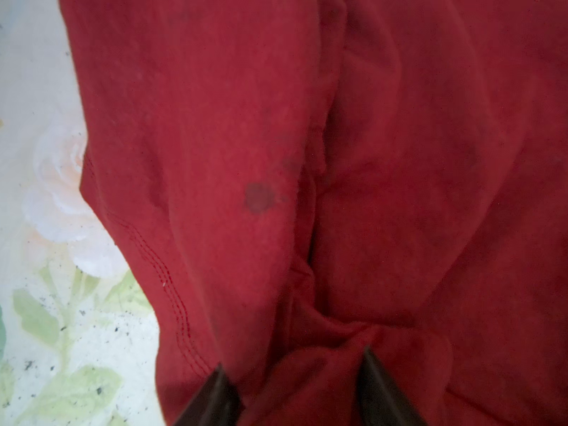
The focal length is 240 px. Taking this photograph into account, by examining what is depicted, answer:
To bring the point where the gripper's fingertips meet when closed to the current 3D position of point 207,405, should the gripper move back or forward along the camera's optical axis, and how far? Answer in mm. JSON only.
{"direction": "back", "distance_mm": 34}

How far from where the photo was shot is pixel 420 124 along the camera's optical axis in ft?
0.367

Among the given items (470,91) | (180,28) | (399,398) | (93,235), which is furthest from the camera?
(93,235)

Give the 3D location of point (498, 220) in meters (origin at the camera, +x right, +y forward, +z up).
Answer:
(0.102, 0.106, -0.003)

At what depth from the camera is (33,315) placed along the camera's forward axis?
16.1 centimetres

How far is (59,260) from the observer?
16.4cm

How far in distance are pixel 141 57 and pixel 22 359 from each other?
0.189 meters

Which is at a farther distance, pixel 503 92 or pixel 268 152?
pixel 503 92

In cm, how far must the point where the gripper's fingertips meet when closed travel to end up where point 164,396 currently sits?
7.1

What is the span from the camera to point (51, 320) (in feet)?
0.517

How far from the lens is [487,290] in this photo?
0.339ft

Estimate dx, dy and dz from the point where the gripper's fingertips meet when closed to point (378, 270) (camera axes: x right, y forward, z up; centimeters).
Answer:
(3.9, 1.4, 3.0)

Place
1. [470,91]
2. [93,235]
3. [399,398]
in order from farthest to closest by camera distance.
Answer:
[93,235]
[470,91]
[399,398]

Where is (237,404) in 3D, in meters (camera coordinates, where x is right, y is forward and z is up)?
(-0.014, 0.071, -0.055)

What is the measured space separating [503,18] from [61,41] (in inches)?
11.33

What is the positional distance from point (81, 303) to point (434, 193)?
0.212 metres

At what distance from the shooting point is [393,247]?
0.107 m

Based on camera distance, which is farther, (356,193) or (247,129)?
(356,193)

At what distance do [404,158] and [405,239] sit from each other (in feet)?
0.118

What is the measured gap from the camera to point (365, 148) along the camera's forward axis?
4.29 inches

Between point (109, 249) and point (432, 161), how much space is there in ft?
0.632

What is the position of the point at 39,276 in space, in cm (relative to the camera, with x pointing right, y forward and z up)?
(-15.9, 16.5, -3.9)

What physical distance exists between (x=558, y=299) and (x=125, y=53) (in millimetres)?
215

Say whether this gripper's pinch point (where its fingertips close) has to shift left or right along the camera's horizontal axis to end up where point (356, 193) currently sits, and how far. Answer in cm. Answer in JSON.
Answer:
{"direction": "right", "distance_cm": 3.0}

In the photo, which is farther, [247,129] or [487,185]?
[487,185]

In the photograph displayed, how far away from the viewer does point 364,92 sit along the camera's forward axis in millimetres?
111

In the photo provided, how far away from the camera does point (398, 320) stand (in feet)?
0.337
